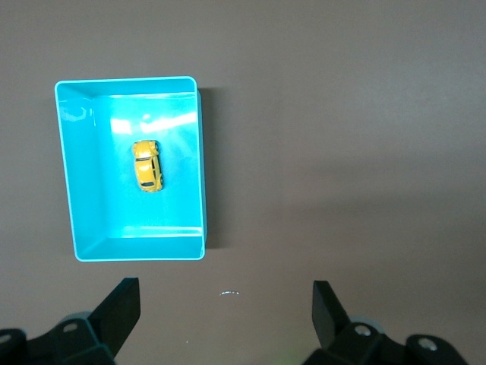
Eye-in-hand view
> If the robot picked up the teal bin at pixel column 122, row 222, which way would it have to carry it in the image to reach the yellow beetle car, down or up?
up
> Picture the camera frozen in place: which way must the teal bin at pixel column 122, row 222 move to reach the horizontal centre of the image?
right
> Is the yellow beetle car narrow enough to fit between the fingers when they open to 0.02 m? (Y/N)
N
